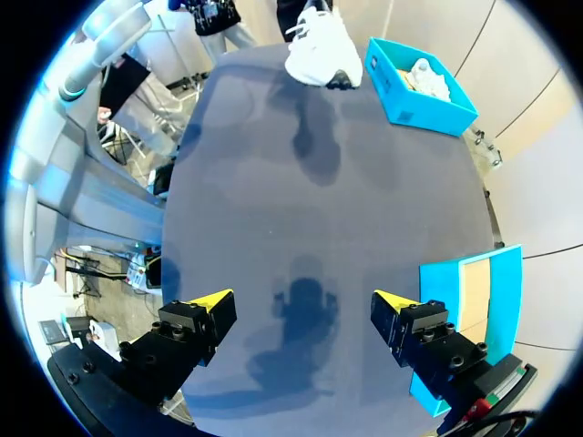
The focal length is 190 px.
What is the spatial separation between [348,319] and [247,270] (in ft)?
0.790

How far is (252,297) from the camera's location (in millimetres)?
379

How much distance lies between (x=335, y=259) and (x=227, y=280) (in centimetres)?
24.2

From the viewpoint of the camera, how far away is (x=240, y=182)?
437 millimetres

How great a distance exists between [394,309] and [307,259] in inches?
12.63

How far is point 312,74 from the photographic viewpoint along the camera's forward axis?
0.612 feet

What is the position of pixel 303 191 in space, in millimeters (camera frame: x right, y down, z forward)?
(-1, -73, 428)

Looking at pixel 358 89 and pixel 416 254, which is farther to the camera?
pixel 358 89

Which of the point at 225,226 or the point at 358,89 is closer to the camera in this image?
the point at 225,226

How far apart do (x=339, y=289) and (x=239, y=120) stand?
526 mm

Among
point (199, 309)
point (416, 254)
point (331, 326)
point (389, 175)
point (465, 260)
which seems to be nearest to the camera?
point (199, 309)

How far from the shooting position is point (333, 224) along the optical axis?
411mm

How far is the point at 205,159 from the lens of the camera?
0.456 m

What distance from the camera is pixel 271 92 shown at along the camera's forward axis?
509mm

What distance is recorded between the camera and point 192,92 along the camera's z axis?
5.164 ft

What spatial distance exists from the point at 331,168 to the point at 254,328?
0.404m

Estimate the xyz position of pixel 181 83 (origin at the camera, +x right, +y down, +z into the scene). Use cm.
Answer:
(-158.0, -181.6, 158.5)

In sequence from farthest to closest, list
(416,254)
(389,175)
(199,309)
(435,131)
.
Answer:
(435,131) > (389,175) > (416,254) > (199,309)

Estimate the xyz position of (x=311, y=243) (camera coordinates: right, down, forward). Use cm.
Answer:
(1.5, 4.1, 40.3)

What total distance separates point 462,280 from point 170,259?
0.768 meters

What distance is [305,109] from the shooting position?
0.486 meters

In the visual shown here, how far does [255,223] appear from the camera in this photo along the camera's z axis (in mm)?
415

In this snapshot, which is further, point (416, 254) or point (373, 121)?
point (373, 121)
